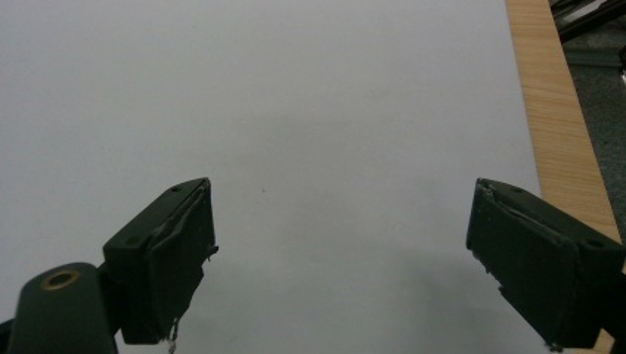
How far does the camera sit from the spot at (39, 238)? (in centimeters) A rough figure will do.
about 14 centimeters

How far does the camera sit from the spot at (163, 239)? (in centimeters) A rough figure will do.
about 7 centimeters

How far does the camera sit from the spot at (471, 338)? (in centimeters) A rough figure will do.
about 11 centimeters

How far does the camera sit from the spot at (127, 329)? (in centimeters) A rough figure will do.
about 7 centimeters

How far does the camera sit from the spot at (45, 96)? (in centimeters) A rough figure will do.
about 19 centimeters

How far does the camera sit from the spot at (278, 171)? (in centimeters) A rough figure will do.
about 15 centimeters

